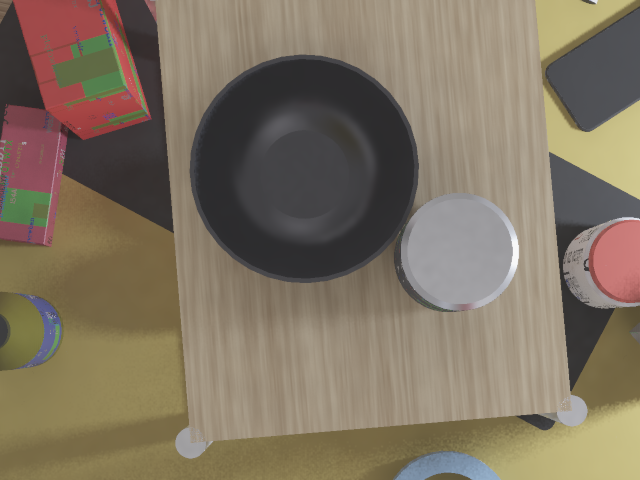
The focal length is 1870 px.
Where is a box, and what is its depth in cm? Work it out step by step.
Pixel: (30, 174)
Endpoints: (19, 242), (38, 109)
Size in the image = √((38 − 19)² + (242 − 109)²) = 134 px
True size ≈ 11.3 cm
Distance = focal length × true size ÷ size in the image = 1870 × 11.3 ÷ 134 = 157.7 cm
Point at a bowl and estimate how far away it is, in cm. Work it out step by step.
Pixel: (304, 168)
Endpoints: (253, 67), (354, 270)
Size in the image = √((354 − 253)² + (270 − 67)²) = 227 px
True size ≈ 14.9 cm
Distance = focal length × true size ÷ size in the image = 1870 × 14.9 ÷ 227 = 122.7 cm
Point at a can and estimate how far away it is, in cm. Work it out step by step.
Pixel: (456, 253)
Endpoints: (456, 193), (456, 311)
Size in the image = 311 − 193 = 118 px
True size ≈ 7.4 cm
Distance = focal length × true size ÷ size in the image = 1870 × 7.4 ÷ 118 = 117.3 cm
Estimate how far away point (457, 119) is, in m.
1.282
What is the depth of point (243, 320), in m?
1.276
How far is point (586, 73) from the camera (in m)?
1.611
